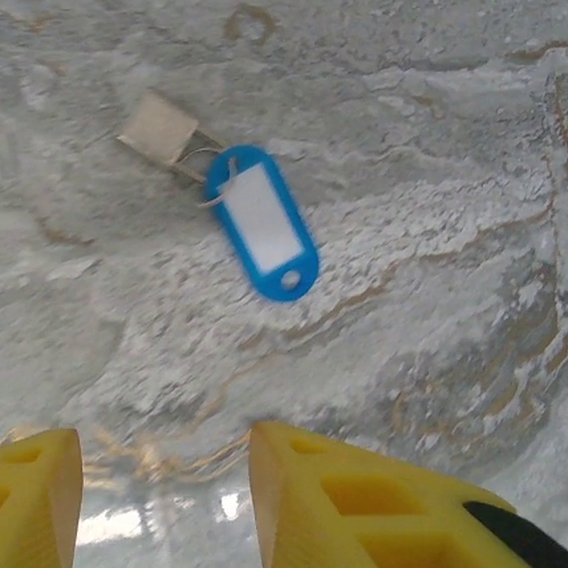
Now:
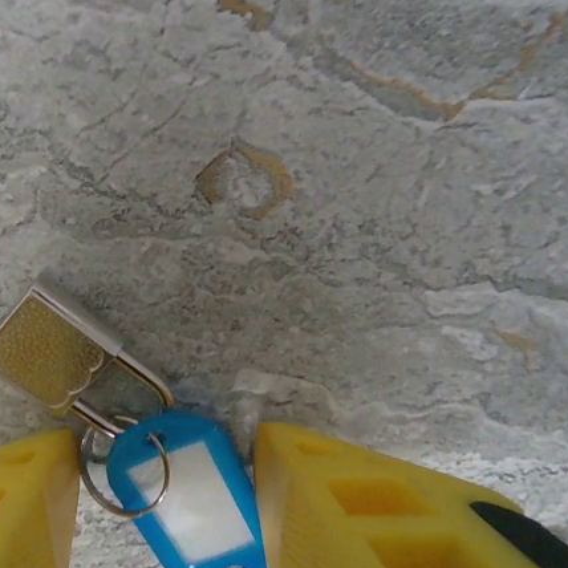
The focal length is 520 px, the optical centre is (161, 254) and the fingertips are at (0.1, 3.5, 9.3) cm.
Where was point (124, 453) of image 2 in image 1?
[214, 174]
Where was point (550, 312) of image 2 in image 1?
[435, 79]
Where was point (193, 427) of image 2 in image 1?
[254, 154]
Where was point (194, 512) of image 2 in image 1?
[260, 227]
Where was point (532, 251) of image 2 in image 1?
[414, 44]
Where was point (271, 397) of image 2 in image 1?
[290, 156]
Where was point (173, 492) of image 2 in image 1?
[245, 205]
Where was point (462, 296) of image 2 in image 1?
[383, 76]
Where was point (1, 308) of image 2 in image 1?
[126, 118]
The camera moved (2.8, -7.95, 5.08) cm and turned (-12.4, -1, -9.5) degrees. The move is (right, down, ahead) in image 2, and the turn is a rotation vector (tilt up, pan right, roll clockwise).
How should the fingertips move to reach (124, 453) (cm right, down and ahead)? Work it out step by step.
Match in image 1: (214, 174)
Lens distortion: small
Corrected for the turn = (214, 174) rotated by (12.4, 1, 9.5) degrees = (249, 65)
Disparity in y = 65 - 453 = -388 px
Pixels from centre = 65 - 254 = -189 px
Depth = (focal length * move down - pixels from centre * move ahead) / disparity = (520 * (-7.95) - (-189) * 5.08) / (-388) = (-4134 - (-960.12)) / (-388) = -3173.88 / (-388) = 8.2 cm
Right of the camera = (x - centre x) * depth / focal length = (124 - 161) * 8.2 / 520 = -0.6 cm
Down from the camera = (y - centre y) * depth / focal length = (453 - 254) * 8.2 / 520 = 3.1 cm
Offset = (right, down, depth) - fingertips = (-0.6, 3.1, 8.2) - (0.1, 3.5, 9.3) = (-0.7, -0.4, -1.1) cm
Would the fingertips close on that exact spot? yes
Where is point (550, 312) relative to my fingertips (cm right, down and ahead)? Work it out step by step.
Match in image 1: (435, 79)
Lens distortion: small
Corrected for the turn = (435, 79) rotated by (12.4, 1, 9.5) degrees = (511, -4)
Disparity in y = -4 - 312 = -316 px
Pixels from centre = -4 - 254 = -258 px
Depth = (focal length * move down - pixels from centre * move ahead) / disparity = (520 * (-7.95) - (-258) * 5.08) / (-316) = (-4134 - (-1310.64)) / (-316) = -2823.36 / (-316) = 8.9 cm
Right of the camera = (x - centre x) * depth / focal length = (550 - 161) * 8.9 / 520 = 6.7 cm
Down from the camera = (y - centre y) * depth / focal length = (312 - 254) * 8.9 / 520 = 1.0 cm
Offset = (right, down, depth) - fingertips = (6.7, 1.0, 8.9) - (0.1, 3.5, 9.3) = (6.6, -2.5, -0.4) cm
Would the fingertips close on that exact spot? no
